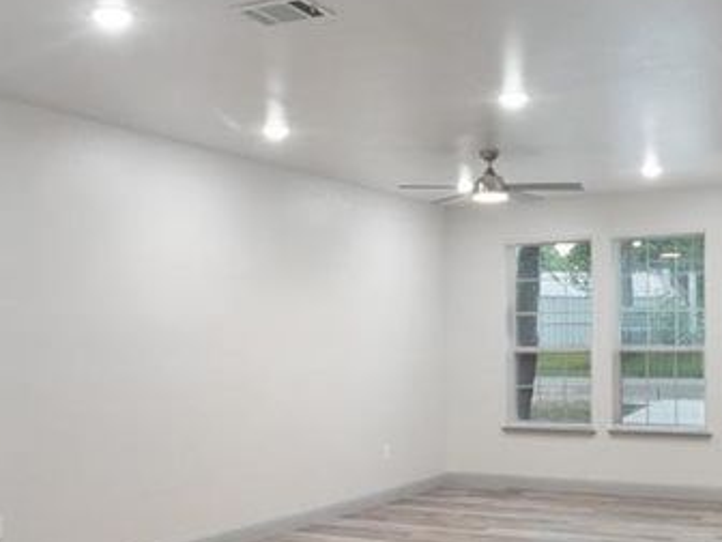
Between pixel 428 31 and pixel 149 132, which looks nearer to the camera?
pixel 428 31

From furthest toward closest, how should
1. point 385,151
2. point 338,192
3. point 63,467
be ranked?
point 338,192
point 385,151
point 63,467

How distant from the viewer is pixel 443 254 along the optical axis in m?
9.96

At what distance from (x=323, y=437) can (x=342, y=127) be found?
110 inches

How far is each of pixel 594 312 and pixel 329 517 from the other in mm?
3041

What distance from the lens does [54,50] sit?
4844 mm

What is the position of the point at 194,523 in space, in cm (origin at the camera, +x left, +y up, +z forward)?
(108, -167, 682)

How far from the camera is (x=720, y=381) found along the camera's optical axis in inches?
334

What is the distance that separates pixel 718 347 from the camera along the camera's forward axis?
8.51 m

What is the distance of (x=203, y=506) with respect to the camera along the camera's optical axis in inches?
271

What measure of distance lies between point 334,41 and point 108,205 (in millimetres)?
2270

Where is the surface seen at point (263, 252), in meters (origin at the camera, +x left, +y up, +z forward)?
(0.69, 0.12, 7.60)

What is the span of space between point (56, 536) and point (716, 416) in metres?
5.39

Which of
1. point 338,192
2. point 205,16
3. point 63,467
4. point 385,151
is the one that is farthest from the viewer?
point 338,192

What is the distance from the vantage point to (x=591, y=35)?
4.41m

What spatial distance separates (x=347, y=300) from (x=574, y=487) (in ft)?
9.04

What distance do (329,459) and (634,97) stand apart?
4.00 metres

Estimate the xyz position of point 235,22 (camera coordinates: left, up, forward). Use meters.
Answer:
(0.50, 1.01, 4.36)

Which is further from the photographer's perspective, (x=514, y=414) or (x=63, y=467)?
(x=514, y=414)

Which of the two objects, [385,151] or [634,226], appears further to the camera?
[634,226]

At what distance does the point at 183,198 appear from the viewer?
6888 mm

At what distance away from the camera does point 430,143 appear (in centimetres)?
684

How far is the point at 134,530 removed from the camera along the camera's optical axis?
20.8 feet
